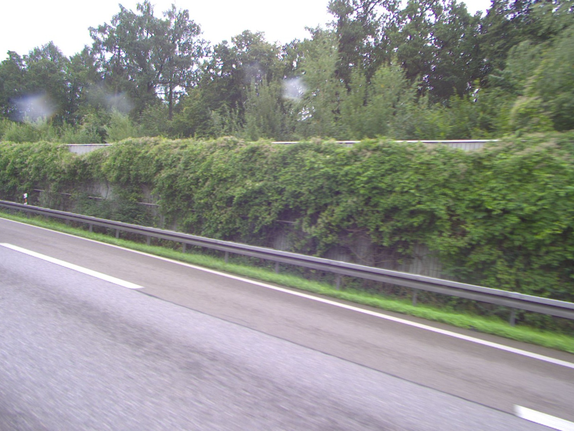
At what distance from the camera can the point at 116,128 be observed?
68.0 ft

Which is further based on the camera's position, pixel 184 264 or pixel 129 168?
pixel 129 168

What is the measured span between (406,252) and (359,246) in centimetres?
156

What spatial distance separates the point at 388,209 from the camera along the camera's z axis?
10153 mm

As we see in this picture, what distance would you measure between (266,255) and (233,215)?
10.9 feet

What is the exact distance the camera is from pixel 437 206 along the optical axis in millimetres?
9321

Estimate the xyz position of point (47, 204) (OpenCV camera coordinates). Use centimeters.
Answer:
(-1399, -59, 2062)

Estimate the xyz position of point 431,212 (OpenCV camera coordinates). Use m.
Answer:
(3.90, -0.08, 9.56)

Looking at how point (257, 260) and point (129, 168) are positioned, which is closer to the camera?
point (257, 260)

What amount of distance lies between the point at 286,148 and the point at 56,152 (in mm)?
15782

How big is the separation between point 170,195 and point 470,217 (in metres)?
11.6

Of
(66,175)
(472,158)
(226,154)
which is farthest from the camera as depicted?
(66,175)

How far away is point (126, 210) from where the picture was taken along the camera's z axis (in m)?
16.5

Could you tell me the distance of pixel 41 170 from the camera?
69.8ft

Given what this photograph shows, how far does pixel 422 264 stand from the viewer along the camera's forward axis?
10.4 metres

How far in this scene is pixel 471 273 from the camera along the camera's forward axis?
9.34 m

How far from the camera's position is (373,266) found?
10676 mm

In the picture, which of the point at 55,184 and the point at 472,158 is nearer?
the point at 472,158

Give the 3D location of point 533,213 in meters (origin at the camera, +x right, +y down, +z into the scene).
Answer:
(5.59, -0.04, 8.07)

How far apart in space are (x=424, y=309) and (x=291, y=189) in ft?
18.1

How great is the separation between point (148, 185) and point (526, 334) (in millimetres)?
15116

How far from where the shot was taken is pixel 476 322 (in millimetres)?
7107

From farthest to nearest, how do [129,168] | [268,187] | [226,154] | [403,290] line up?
1. [129,168]
2. [226,154]
3. [268,187]
4. [403,290]
